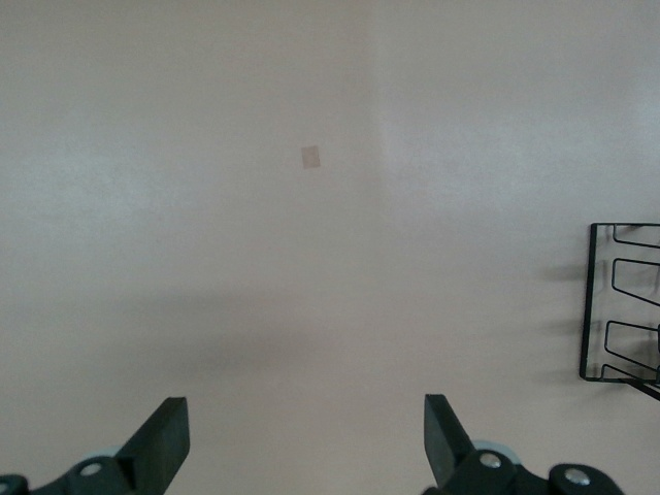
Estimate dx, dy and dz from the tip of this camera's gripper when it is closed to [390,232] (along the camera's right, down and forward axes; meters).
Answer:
(0.091, -0.090, 0.403)

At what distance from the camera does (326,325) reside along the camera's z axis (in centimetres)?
57.9

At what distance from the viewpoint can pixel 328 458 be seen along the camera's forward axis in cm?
59.4

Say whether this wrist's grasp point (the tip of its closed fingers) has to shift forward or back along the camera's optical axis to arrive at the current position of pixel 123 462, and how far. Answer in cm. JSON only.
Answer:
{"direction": "back", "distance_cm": 5.1}

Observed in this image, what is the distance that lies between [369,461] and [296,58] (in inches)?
23.31

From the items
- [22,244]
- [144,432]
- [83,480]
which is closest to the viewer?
[83,480]

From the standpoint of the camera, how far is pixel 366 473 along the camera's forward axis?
23.39 inches

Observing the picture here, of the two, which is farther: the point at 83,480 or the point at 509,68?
the point at 509,68

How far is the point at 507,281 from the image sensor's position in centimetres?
56.7

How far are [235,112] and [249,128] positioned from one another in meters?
0.029

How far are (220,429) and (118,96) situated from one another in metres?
0.508

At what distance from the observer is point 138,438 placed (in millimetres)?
119

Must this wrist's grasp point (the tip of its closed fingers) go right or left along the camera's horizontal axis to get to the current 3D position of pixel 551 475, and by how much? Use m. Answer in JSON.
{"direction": "right", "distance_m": 0.065}

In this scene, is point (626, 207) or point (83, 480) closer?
point (83, 480)

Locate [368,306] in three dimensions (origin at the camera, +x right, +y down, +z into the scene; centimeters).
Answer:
(5.1, 7.9, 57.5)

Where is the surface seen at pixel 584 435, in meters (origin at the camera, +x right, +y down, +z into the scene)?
(0.367, 0.269, 0.579)

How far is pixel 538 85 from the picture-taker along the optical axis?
1.787ft

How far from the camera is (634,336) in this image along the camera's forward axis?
566mm

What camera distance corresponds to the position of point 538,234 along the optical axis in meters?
0.560

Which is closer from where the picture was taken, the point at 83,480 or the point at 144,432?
the point at 83,480

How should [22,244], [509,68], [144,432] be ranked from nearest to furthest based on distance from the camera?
1. [144,432]
2. [509,68]
3. [22,244]

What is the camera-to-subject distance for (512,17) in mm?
538

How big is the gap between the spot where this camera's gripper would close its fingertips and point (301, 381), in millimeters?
443

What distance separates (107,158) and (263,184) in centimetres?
22.9

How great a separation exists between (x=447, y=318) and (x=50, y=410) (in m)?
0.613

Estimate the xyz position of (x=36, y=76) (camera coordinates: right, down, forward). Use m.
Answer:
(-0.423, -0.250, 0.565)

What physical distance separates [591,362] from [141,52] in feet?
2.555
